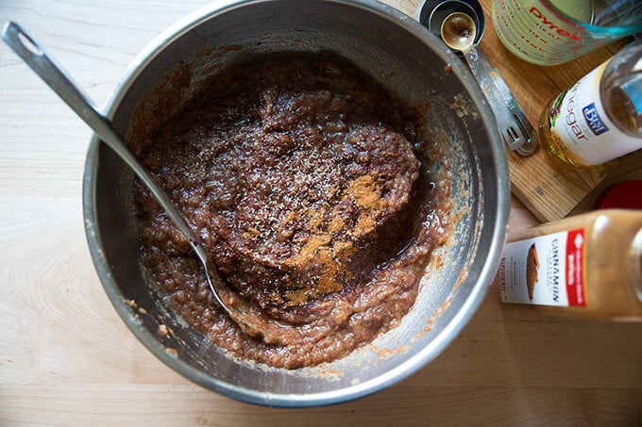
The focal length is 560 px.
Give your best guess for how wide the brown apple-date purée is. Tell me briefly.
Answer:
My estimate is 19.3 centimetres.
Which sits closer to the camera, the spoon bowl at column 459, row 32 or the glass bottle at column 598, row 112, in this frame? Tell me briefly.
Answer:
That would be the glass bottle.
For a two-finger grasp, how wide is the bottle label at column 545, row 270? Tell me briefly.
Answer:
Probably around 4.7 centimetres.
